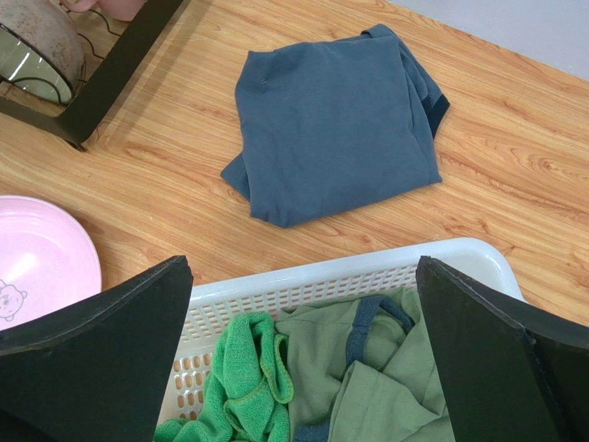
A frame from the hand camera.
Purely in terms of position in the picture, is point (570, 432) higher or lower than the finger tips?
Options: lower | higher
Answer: lower
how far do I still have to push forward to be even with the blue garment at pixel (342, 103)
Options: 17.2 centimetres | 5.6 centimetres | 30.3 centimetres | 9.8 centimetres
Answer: 30.3 centimetres
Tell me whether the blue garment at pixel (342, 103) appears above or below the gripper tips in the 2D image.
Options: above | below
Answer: above
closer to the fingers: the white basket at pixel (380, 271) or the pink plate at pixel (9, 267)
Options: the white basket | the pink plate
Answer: the white basket
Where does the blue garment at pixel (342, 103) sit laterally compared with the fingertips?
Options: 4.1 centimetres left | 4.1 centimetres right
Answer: 4.1 centimetres right
